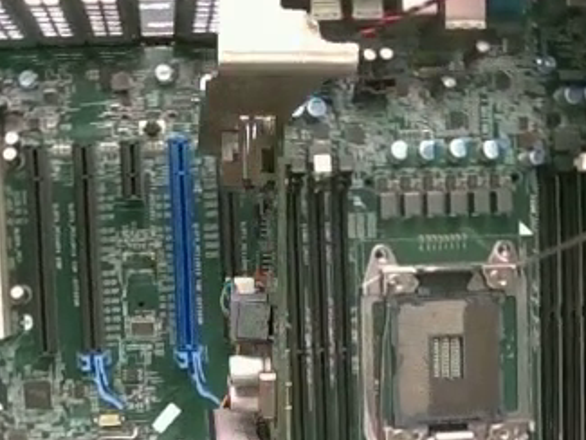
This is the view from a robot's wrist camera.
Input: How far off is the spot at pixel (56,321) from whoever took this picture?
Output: ~11.5 in
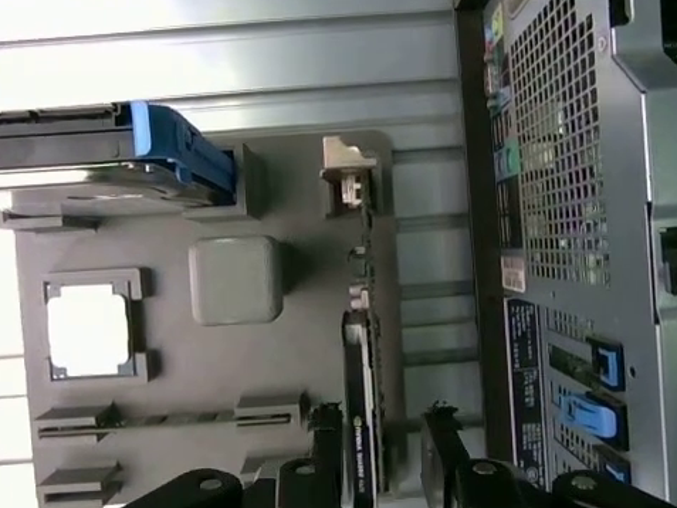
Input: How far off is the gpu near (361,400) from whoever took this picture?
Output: ~9.7 in
